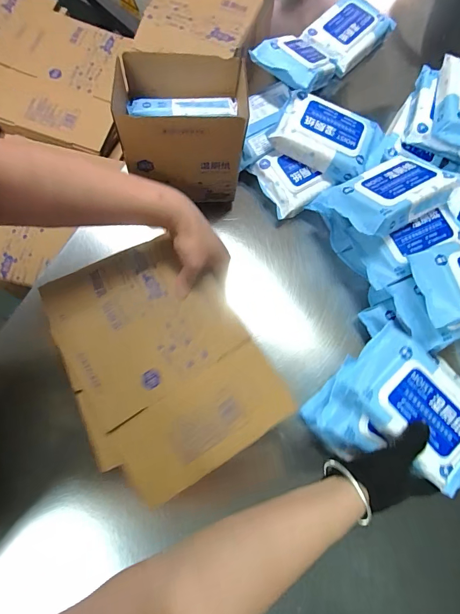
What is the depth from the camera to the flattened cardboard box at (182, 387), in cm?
44.0
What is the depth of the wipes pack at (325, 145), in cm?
55.3
